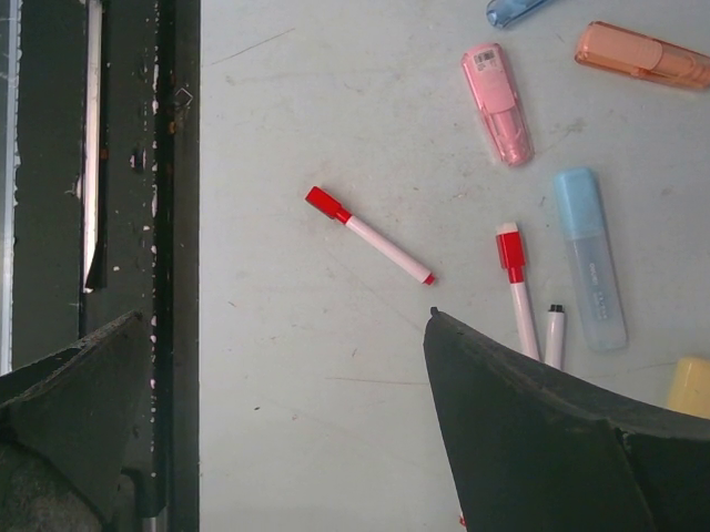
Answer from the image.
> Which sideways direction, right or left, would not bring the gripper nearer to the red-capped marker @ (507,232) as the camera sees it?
left
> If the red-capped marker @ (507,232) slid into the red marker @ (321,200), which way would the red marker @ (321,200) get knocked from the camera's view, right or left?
left
